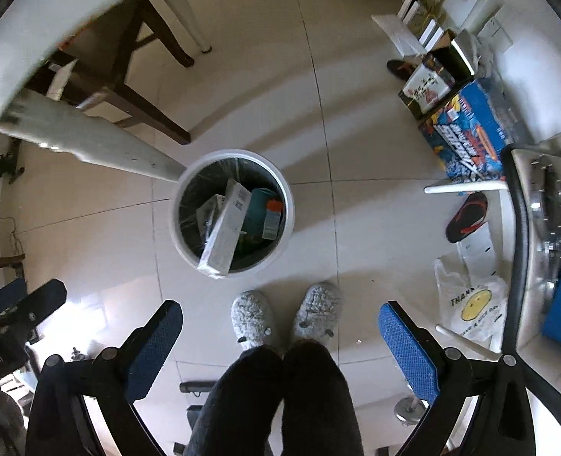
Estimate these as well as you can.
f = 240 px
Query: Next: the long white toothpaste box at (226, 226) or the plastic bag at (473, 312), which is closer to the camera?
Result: long white toothpaste box
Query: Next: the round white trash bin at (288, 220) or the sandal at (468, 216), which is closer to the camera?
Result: round white trash bin
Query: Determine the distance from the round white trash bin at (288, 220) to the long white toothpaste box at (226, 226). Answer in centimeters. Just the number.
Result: 11.3
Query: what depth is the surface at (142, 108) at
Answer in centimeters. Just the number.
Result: 44.0
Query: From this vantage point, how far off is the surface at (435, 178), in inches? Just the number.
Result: 25.4
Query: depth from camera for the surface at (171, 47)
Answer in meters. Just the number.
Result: 0.570
